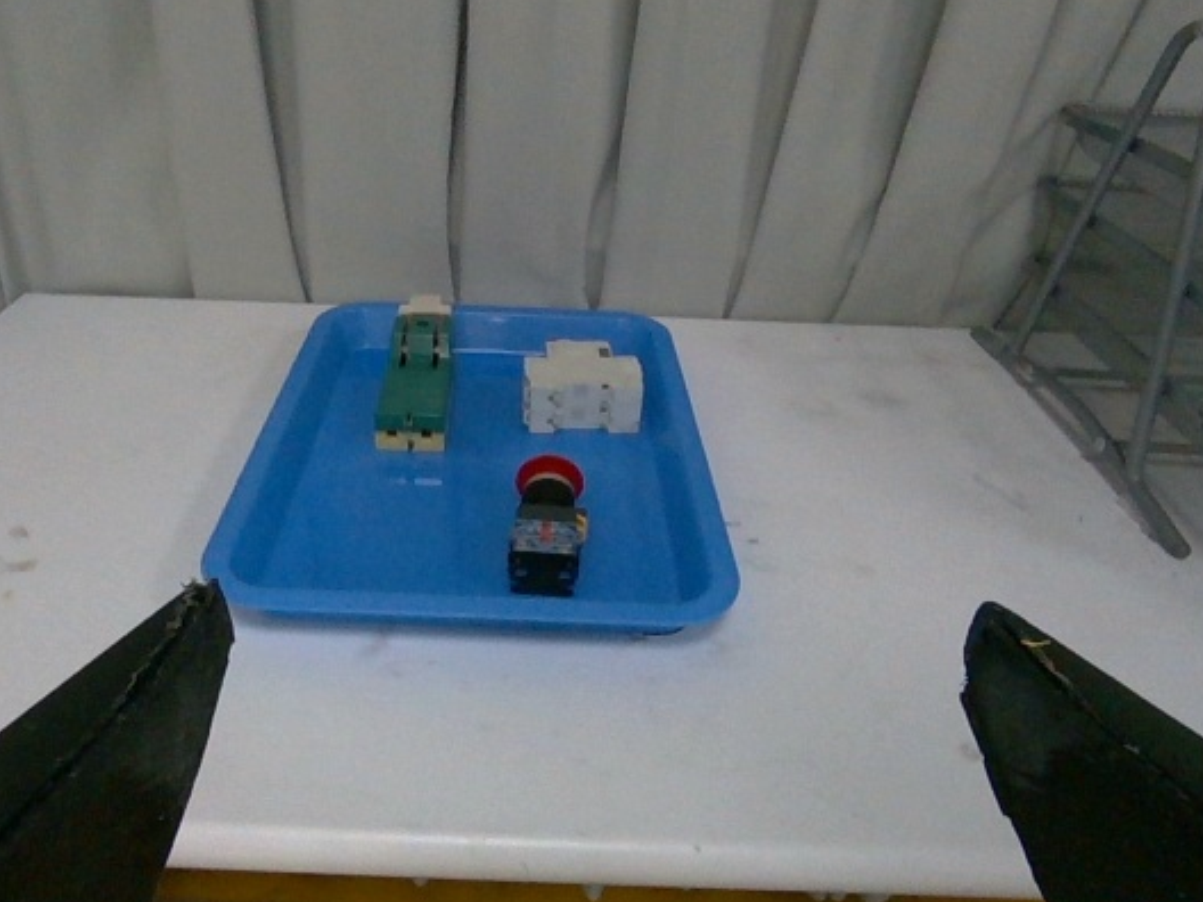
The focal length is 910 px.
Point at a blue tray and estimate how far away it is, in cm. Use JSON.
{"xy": [342, 527], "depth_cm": 51.6}
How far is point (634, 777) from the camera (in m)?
0.385
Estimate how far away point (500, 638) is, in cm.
44.9
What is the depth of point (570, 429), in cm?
60.0
